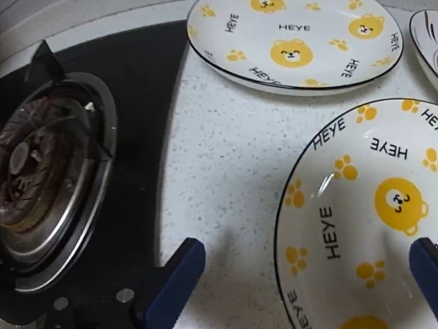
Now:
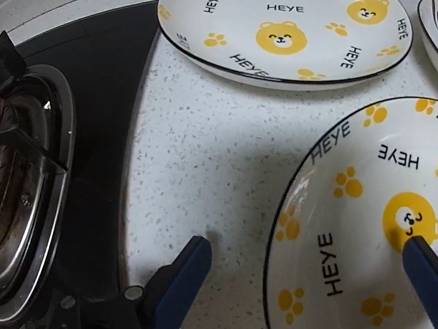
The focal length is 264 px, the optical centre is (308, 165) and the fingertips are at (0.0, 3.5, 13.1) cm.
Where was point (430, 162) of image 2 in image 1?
[418, 154]
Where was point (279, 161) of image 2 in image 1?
[290, 152]
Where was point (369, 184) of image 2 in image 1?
[362, 170]
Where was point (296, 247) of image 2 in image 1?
[301, 215]
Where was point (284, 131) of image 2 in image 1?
[294, 129]
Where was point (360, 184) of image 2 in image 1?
[355, 169]
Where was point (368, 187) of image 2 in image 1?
[362, 172]
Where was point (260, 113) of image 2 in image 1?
[274, 115]
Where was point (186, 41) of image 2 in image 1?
[212, 56]
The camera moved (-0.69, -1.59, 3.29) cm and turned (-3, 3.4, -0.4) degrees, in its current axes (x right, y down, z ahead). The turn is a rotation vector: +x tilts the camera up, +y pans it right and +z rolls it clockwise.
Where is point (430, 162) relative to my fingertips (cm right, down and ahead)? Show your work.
Same point in image 1: (418, 154)
Lens distortion: large, but it mostly cancels out here
Corrected for the turn = (418, 154) rotated by (3, -3.4, 0.4) degrees = (400, 141)
Shift in x = 400 - 430 = -30 px
Pixels from centre = 400 - 308 = 92 px
Depth = (focal length * move right - pixels from centre * move ahead) / shift = (264 * (-0.69) - 92 * 3.29) / (-30) = (-182.16 - 302.68) / (-30) = -484.84 / (-30) = 16.2 cm
Right of the camera: about 8.1 cm
Down from the camera: about -0.2 cm
From the fingertips = (right, down, depth) - fingertips = (8.1, -0.2, 16.2) - (0.0, 3.5, 13.1) = (8.1, -3.7, 3.1) cm
Would closing now pinch that exact spot? no
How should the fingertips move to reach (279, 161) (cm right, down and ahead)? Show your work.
Same point in image 1: (290, 152)
Lens distortion: small
Corrected for the turn = (290, 152) rotated by (3, -3.4, 0.4) degrees = (274, 138)
Shift in y = 138 - 161 = -23 px
Pixels from centre = 138 - 165 = -27 px
Depth = (focal length * move down - pixels from centre * move ahead) / shift = (264 * (-1.59) - (-27) * 3.29) / (-23) = (-419.76 - (-88.83)) / (-23) = -330.93 / (-23) = 14.4 cm
Right of the camera = (x - centre x) * depth / focal length = (279 - 308) * 14.4 / 264 = -1.6 cm
Down from the camera = (y - centre y) * depth / focal length = (161 - 165) * 14.4 / 264 = -0.2 cm
From the fingertips = (right, down, depth) - fingertips = (-1.6, -0.2, 14.4) - (0.0, 3.5, 13.1) = (-1.6, -3.7, 1.3) cm
Would closing now pinch that exact spot? no
